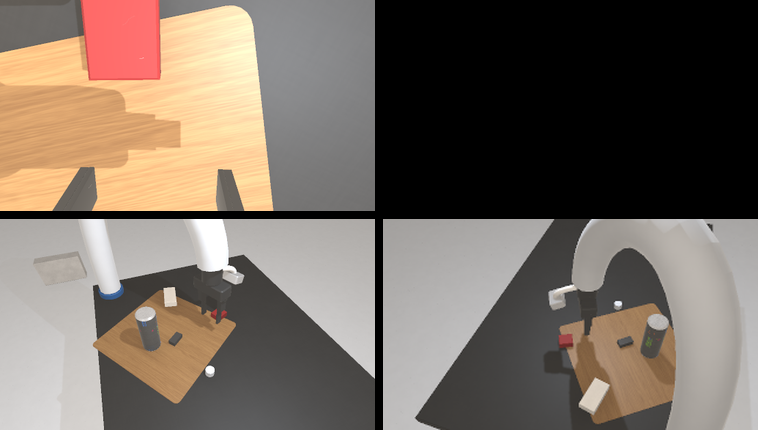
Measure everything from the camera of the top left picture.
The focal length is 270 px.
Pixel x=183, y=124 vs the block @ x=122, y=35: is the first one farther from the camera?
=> Yes
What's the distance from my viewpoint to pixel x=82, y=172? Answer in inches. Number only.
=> 4.3
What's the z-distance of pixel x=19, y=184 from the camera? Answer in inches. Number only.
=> 6.5
